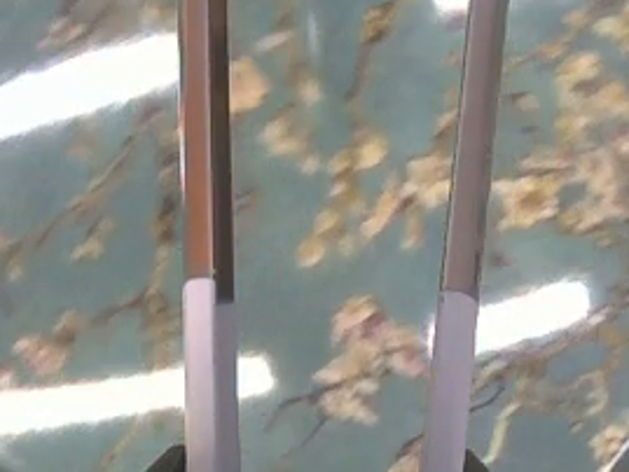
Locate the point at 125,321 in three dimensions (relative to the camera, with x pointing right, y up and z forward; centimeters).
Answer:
(-5.5, -2.5, 27.0)

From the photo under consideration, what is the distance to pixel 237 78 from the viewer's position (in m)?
0.252

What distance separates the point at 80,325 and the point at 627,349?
0.526ft

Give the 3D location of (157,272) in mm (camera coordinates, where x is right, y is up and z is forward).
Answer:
(-44, -11, 266)

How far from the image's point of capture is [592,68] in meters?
0.244

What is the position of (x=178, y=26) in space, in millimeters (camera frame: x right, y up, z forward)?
(-35, 54, 250)

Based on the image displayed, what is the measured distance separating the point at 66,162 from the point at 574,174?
13.9cm

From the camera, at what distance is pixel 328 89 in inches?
9.87

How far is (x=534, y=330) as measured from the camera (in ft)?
0.858

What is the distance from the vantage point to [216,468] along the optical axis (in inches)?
4.88

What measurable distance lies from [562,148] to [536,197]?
15 millimetres

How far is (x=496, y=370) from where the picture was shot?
26.5 centimetres

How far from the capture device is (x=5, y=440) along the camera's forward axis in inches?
11.14

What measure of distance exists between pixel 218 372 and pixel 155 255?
156 millimetres

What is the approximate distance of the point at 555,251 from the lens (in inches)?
10.07

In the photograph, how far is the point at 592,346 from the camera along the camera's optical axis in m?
0.261

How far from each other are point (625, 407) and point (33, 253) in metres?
0.179
